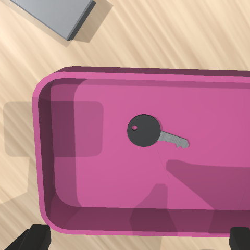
### how should the end effector move to reach the key, relative to itself
0.3 in right; 0.2 in up; 4.1 in forward

